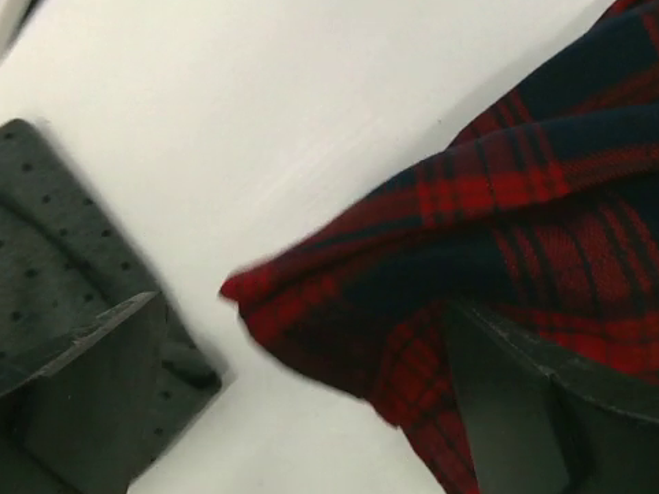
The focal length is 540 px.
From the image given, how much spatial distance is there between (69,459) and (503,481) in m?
0.082

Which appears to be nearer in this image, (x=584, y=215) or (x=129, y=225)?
(x=584, y=215)

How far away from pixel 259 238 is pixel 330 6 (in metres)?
0.118

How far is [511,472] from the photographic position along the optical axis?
10.0 cm

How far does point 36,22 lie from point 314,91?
7.08 inches

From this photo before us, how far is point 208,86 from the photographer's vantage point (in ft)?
0.902

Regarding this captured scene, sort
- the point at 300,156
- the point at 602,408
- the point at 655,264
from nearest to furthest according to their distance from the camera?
the point at 602,408 → the point at 655,264 → the point at 300,156

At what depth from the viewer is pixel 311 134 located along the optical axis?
260 millimetres

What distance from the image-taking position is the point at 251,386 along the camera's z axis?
28.1cm

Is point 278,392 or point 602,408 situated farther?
point 278,392

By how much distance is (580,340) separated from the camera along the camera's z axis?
0.585ft

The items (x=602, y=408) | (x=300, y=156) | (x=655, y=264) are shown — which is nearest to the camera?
(x=602, y=408)

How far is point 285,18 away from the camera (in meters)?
0.259

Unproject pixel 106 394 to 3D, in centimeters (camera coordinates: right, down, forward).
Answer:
(-4.7, 3.1, 11.1)

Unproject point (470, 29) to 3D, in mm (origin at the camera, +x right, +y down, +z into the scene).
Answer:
(62, -95, 234)

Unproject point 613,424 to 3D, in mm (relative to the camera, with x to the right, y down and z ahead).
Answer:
(34, 22, 65)

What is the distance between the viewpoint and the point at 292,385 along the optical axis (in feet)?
0.899

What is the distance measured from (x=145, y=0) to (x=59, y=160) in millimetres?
100

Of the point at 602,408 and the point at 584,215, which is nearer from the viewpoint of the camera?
the point at 602,408

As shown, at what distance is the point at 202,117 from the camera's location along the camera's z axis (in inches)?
10.93

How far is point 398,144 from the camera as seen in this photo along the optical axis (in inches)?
9.73

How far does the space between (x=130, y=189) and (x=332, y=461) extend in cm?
18.1

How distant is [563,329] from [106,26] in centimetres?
27.5
